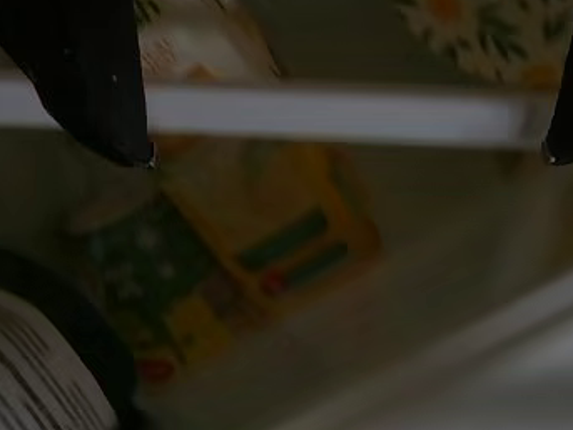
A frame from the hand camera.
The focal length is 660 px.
Prompt: Am I right that the spot at <39, 62> is closer to the camera than the spot at <229, 203>, or not?
Response: yes

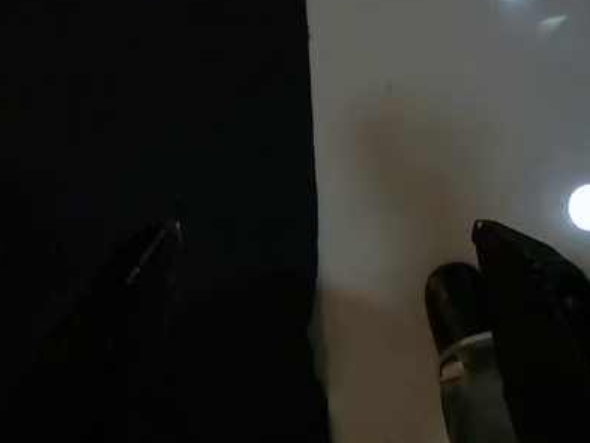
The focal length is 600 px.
Prompt: Am I right that the spot at <267, 241> is closer to the camera than the spot at <497, 278>, or not?
Response: no

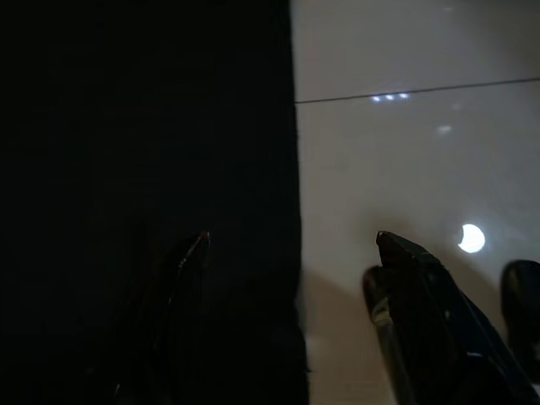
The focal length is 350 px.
Prompt: Am I right that the spot at <131, 326> is closer to the camera than the spot at <397, 268>, or not?
Response: yes

